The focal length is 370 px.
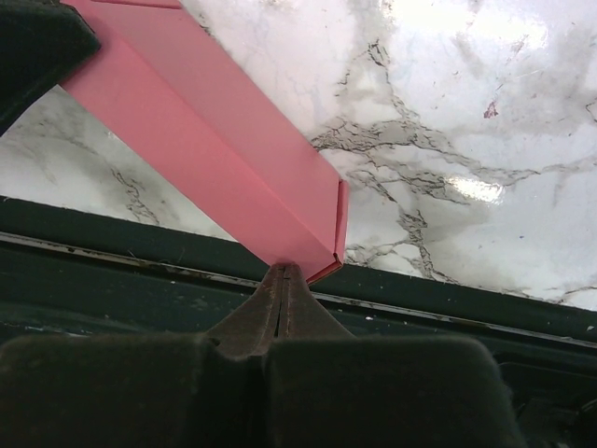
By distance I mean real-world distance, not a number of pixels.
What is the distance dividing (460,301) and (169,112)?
0.226 meters

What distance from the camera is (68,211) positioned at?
0.761 feet

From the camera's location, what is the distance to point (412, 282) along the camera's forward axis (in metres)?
0.249

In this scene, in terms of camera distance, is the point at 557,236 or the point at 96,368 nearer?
the point at 96,368

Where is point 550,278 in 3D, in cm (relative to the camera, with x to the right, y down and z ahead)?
(16.3, 3.4, 23.6)

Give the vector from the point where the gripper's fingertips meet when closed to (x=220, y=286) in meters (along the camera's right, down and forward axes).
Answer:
(-0.049, 0.022, 0.104)

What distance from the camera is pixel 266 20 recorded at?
0.182 meters

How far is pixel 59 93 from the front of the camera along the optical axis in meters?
0.200

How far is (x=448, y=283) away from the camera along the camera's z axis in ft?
0.790

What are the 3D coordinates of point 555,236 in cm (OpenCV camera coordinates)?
(15.7, 0.7, 22.4)

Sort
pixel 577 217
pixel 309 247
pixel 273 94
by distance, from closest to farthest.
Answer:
pixel 309 247, pixel 273 94, pixel 577 217

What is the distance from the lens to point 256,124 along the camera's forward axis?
0.158 meters

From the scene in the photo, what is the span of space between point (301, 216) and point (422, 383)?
10.7cm

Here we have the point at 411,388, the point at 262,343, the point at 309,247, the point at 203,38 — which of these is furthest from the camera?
the point at 203,38

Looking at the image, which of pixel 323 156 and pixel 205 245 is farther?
pixel 205 245

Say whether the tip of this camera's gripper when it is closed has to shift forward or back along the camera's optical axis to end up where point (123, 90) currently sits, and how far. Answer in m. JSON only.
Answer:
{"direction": "back", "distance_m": 0.032}

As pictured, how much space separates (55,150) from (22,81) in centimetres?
13.1

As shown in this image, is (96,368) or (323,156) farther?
(323,156)

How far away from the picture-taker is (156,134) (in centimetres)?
12.3

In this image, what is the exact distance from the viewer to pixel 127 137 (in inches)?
4.85

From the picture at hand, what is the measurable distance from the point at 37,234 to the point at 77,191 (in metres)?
0.050

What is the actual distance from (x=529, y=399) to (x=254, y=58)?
302 millimetres

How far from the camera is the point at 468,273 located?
0.777 feet

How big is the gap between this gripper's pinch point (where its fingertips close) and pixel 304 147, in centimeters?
7.6

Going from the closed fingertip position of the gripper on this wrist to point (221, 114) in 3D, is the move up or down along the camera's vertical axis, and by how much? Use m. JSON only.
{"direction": "up", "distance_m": 0.061}

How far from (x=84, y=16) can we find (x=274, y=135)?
0.081 metres

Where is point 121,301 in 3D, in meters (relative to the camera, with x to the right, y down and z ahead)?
(-0.127, 0.053, 0.257)
